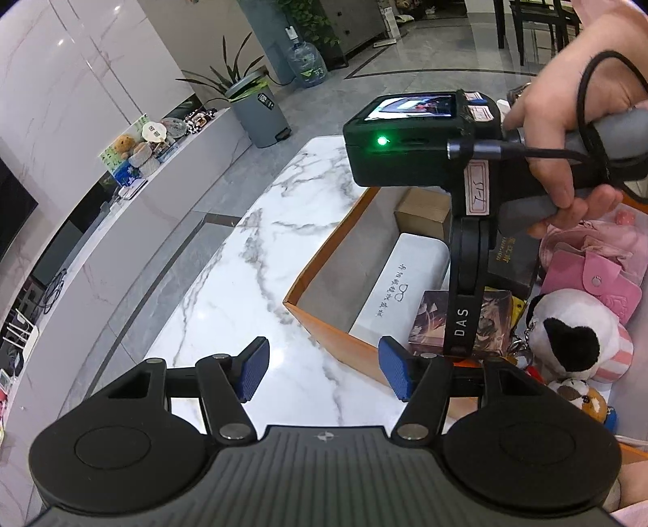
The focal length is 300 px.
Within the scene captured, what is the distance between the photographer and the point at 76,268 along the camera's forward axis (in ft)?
3.624

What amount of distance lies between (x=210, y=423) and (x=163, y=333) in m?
0.412

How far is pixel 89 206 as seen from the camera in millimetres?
1250

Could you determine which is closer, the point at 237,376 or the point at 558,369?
the point at 237,376

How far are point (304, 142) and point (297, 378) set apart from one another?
141.7cm

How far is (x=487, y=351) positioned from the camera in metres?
0.199

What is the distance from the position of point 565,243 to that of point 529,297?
0.063 m

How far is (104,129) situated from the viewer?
1154mm

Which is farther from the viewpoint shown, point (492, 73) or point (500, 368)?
point (492, 73)

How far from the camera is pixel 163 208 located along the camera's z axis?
1.359 m

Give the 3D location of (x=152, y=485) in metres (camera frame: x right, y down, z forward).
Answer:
(-0.031, 0.039, 0.040)

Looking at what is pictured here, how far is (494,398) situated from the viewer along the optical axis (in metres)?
0.068

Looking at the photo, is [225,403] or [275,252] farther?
[275,252]

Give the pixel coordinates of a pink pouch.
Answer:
(591,280)

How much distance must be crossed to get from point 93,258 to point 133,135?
679 mm

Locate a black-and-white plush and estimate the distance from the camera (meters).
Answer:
[575,328], 0.151 meters

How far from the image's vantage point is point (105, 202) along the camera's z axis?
4.348ft

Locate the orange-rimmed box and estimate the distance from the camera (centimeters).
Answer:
(320, 268), 22.9 centimeters

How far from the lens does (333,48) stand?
200.1 centimetres

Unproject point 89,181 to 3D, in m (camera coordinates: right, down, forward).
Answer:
(-1.200, -0.484, 1.181)

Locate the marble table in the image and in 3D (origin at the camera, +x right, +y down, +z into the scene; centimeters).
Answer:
[243,284], at (-10.6, 1.2, 40.2)
